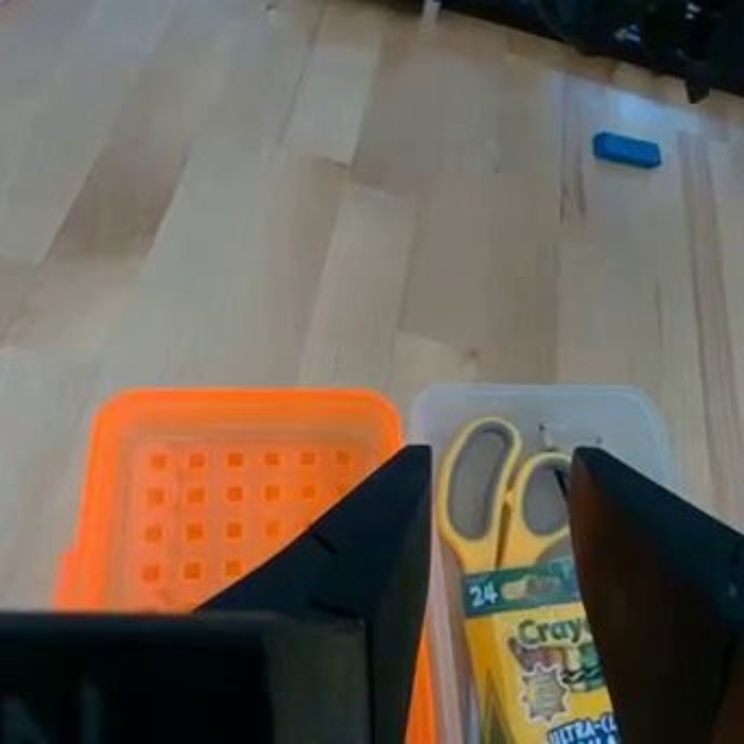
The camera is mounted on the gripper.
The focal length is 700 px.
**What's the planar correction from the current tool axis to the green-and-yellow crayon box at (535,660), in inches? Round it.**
1 right and 6 down

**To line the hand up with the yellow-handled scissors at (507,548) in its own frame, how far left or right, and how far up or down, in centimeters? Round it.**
2 right and 14 down

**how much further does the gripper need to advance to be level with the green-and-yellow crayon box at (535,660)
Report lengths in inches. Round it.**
5

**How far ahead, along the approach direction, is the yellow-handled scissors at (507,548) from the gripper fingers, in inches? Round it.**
7

